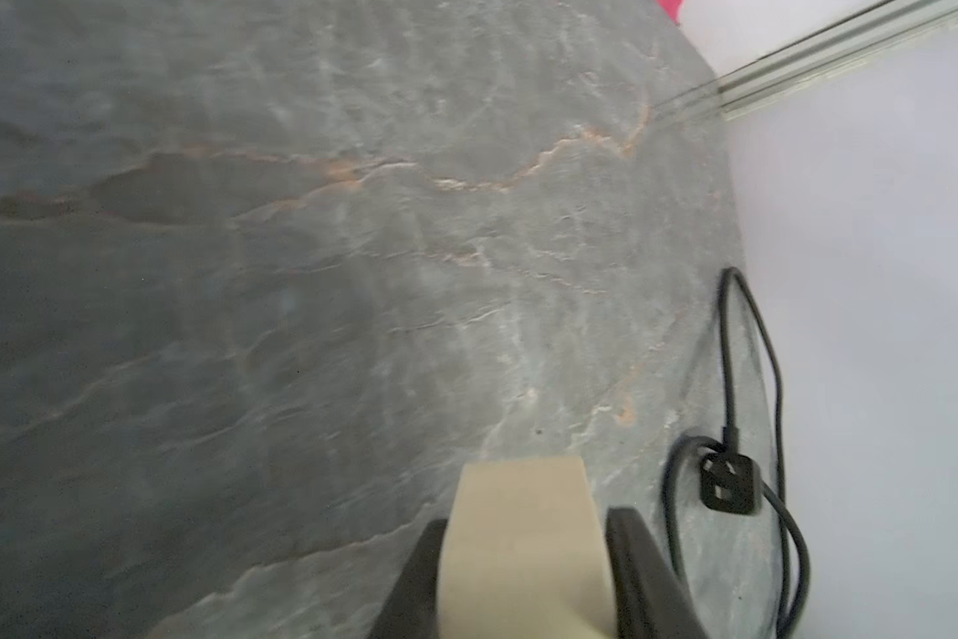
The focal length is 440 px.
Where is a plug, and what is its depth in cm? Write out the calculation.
Pixel: (729, 472)
Edge pixels: (700, 483), (761, 483)
Span in pixels = 761 - 700 = 61 px
Actual span ≈ 4.1 cm
Distance = focal length * actual span / span in pixels = 440 * 4.1 / 61 = 29.6 cm
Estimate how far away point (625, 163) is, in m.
0.285
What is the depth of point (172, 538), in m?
0.091
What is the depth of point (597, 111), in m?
0.265
